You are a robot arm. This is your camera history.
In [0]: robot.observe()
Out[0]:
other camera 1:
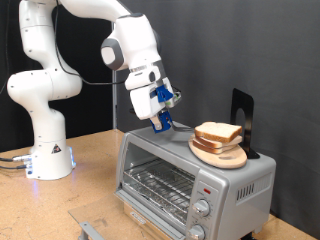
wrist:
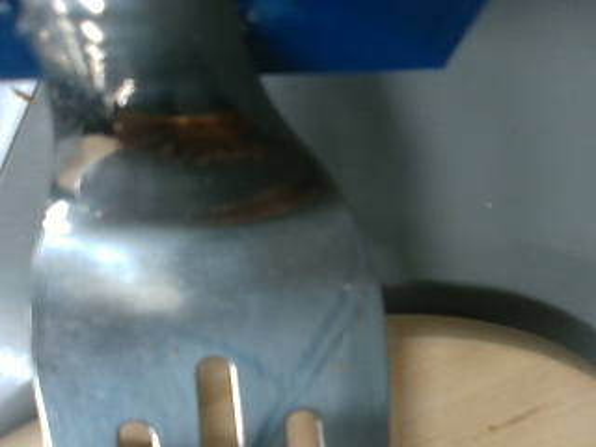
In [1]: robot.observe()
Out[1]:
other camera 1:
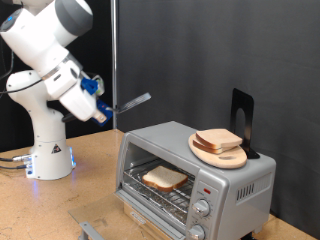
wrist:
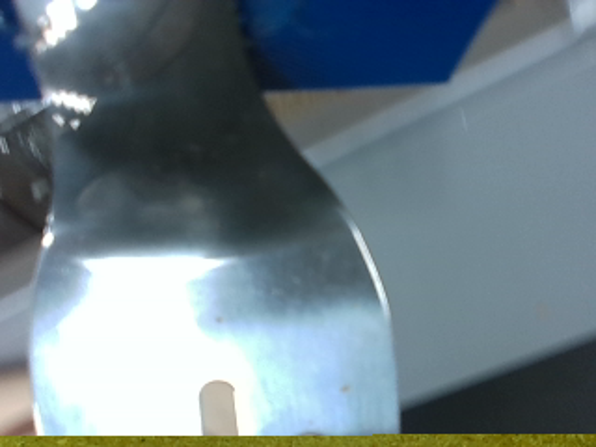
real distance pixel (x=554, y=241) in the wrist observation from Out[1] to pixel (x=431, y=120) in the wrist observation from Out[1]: 0.088m
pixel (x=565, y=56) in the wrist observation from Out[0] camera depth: 0.099m
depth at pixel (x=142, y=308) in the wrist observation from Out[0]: 0.077m
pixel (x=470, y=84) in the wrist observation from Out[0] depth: 0.101m
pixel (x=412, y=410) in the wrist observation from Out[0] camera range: 0.103m
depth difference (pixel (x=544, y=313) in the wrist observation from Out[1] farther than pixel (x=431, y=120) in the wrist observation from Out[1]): 0.082m
